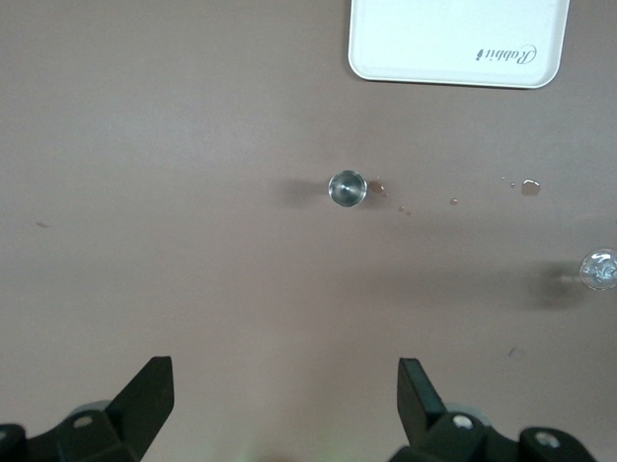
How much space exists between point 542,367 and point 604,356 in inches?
4.06

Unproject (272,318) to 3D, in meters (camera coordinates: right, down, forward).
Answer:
(-0.060, 0.146, 0.639)

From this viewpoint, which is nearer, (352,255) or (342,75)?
(342,75)

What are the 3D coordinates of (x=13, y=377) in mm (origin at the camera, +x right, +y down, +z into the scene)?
(-523, 260, 669)

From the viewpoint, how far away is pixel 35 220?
0.62m

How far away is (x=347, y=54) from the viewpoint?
0.57 meters

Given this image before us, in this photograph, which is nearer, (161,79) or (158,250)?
(161,79)

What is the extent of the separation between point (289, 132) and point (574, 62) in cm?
43.3

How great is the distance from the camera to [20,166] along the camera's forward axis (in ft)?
2.00

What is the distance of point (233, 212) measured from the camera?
612 millimetres

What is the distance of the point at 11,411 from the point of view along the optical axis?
68.0cm

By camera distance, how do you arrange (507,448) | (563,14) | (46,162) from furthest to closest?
(46,162) → (563,14) → (507,448)

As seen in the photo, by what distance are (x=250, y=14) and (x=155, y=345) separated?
552 mm

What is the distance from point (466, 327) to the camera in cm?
63.2

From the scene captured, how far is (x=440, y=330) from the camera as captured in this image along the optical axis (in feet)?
2.08

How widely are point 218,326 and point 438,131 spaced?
47.3 cm

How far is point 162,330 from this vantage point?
648 mm

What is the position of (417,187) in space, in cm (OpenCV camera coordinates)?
(16.9, -6.8, 59.8)

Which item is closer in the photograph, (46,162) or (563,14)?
(563,14)

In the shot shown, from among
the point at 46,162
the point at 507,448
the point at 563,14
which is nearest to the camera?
the point at 507,448

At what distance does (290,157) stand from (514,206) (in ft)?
1.18

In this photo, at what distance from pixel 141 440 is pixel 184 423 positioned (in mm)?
634

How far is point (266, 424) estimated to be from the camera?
2.200 ft
